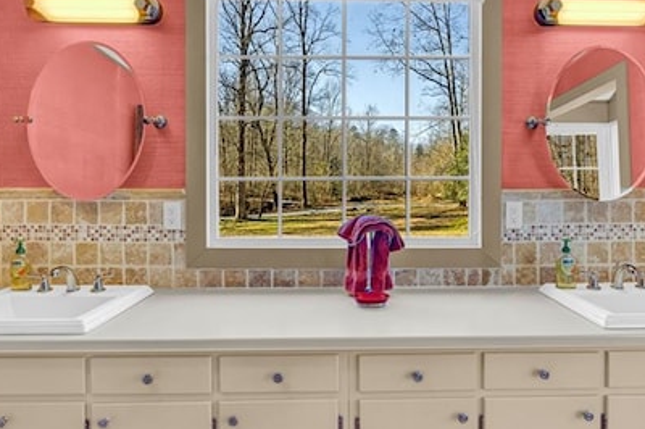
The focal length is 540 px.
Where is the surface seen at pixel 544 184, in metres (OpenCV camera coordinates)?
(1.01, -0.14, 2.37)

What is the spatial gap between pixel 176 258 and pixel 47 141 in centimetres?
76

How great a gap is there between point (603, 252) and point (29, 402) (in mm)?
2315

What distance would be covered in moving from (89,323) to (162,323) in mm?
229

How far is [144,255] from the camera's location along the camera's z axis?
249cm

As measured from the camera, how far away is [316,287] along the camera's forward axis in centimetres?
244

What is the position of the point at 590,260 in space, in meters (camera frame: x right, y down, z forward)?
(1.22, 0.21, 2.37)

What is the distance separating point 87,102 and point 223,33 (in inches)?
26.8

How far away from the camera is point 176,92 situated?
2.44 m

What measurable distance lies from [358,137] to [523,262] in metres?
1.01

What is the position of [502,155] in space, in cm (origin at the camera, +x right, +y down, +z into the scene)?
(81, -27, 237)

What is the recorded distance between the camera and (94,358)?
184 centimetres

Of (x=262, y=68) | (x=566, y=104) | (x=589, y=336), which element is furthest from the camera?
(x=262, y=68)

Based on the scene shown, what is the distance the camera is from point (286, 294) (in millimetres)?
2363

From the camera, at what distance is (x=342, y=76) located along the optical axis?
244 cm

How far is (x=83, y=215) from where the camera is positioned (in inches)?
98.1

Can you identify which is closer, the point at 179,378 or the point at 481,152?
the point at 179,378

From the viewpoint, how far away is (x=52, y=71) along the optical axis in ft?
8.03

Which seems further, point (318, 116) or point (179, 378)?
point (318, 116)

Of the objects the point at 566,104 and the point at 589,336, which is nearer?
the point at 589,336

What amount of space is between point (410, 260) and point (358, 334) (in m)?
0.69

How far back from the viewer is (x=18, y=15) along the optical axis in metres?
2.46

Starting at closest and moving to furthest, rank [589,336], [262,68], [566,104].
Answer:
1. [589,336]
2. [566,104]
3. [262,68]
